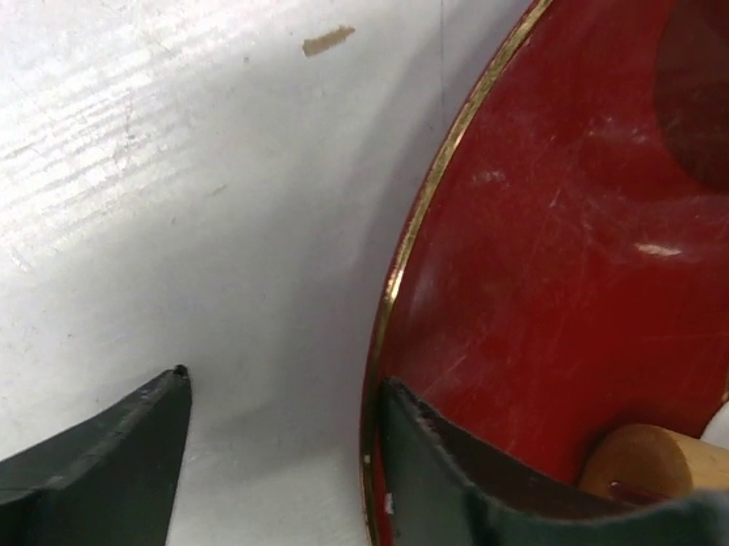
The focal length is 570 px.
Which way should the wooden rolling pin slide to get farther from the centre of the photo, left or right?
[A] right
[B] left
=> A
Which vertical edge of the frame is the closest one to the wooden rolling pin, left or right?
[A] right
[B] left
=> A
